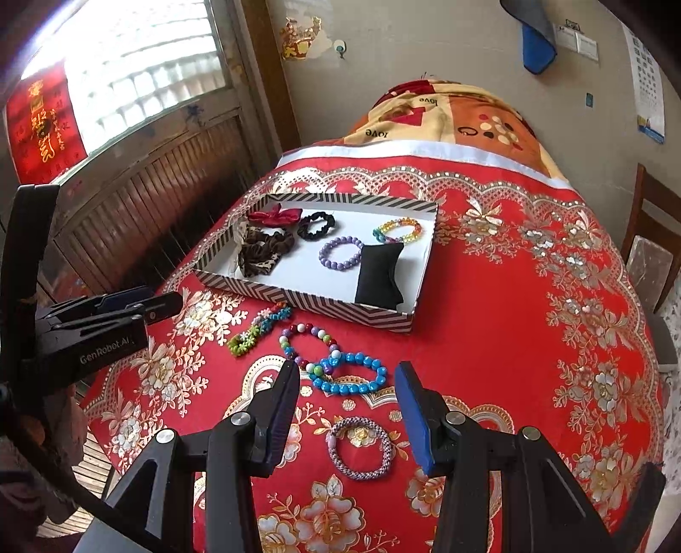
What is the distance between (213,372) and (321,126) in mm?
891

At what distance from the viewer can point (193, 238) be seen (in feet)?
1.968

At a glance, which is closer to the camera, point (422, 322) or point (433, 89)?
point (422, 322)

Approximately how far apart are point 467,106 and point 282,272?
672 millimetres

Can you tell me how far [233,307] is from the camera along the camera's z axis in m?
0.342

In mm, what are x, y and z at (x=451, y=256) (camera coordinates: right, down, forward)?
(152, -63, 340)

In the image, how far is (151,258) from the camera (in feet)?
1.601

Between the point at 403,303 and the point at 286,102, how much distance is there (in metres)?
0.871

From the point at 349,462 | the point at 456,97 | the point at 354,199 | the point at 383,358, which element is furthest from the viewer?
the point at 456,97

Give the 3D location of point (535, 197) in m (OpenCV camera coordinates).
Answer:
(0.372, -0.203, 0.378)

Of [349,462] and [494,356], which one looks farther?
[494,356]

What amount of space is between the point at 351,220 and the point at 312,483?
0.382m

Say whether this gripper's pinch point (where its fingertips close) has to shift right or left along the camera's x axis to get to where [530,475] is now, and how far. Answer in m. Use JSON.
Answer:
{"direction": "right", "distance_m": 0.051}

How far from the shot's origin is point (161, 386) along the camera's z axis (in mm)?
273

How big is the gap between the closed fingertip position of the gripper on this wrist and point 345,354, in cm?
13.3

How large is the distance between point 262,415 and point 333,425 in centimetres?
16.3

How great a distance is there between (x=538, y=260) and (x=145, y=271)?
76.7 centimetres

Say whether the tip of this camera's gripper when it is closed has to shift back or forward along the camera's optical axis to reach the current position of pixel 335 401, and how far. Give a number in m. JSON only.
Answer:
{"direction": "forward", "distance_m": 0.109}

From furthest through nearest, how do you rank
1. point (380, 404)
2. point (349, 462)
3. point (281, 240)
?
point (281, 240), point (380, 404), point (349, 462)

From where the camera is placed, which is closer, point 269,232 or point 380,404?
point 380,404

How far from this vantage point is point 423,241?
36.4 centimetres

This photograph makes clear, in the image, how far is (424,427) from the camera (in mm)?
73

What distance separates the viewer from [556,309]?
0.254 meters

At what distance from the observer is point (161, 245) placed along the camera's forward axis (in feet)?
1.663

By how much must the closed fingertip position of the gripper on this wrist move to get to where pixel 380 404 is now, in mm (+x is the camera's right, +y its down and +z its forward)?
(34, 59, 100)

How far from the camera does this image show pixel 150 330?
0.343 meters

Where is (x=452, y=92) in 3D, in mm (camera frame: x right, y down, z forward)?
(316, -603, 525)
